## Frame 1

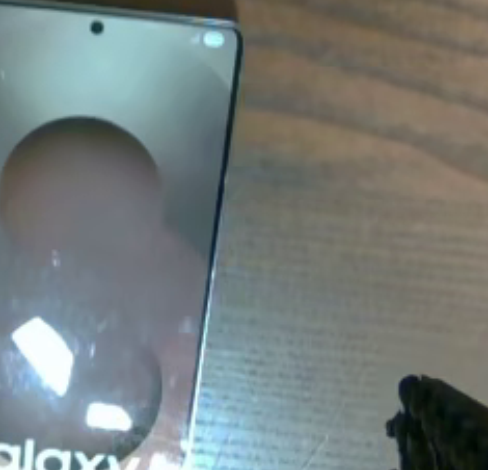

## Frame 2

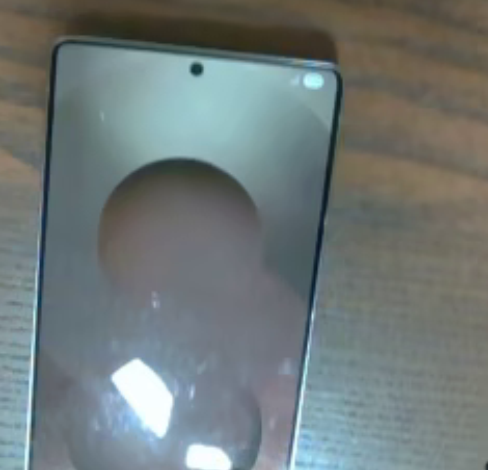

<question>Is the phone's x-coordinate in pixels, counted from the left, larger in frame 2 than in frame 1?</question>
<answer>yes</answer>
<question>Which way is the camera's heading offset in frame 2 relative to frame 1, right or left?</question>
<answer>left</answer>
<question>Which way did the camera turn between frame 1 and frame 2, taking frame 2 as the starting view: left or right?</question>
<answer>right</answer>
